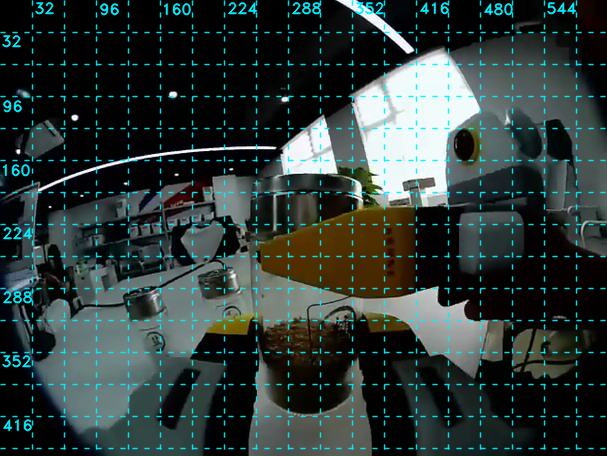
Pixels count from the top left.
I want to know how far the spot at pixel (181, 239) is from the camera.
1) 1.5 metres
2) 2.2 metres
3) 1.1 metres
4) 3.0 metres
3)
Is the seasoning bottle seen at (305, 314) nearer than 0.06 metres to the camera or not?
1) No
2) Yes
1)
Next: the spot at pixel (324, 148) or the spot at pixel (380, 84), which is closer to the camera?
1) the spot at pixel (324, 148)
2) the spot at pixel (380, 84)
2)
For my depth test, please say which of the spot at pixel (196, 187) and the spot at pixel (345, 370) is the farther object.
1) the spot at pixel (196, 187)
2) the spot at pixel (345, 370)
1)
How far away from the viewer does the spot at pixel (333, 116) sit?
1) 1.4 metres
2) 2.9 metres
2)
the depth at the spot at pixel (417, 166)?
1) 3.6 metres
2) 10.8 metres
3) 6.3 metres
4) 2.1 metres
4)
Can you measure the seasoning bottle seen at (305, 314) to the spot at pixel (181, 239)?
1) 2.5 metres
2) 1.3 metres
2)
